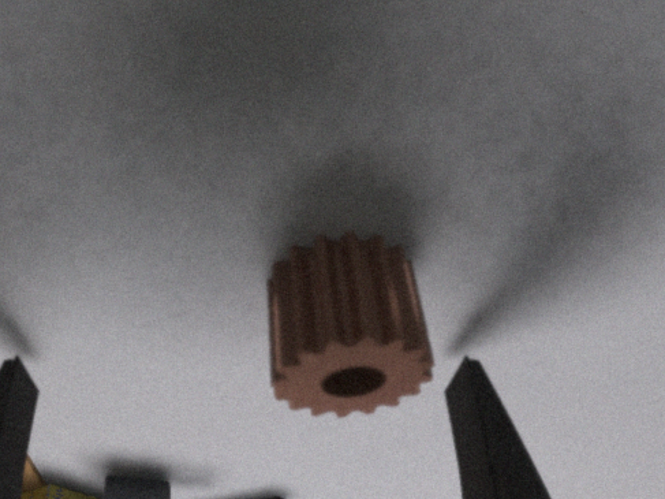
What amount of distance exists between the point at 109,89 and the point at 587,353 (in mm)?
136

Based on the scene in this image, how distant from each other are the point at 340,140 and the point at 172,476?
0.15m

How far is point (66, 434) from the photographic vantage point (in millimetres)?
157

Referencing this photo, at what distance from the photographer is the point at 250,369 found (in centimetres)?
13.5

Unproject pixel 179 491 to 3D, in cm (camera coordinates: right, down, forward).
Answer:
(-5.7, 9.4, 20.4)

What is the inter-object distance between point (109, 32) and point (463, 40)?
0.155 ft

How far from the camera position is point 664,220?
10.9 cm

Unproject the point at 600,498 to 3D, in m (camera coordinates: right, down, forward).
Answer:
(0.163, 0.142, 0.296)

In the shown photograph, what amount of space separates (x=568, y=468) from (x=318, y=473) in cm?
11.9

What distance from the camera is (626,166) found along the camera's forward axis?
0.315 ft

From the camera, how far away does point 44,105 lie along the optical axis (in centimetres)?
7.3

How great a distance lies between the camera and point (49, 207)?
88mm

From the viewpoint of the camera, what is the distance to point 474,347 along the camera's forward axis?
0.452ft

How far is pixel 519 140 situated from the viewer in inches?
3.52
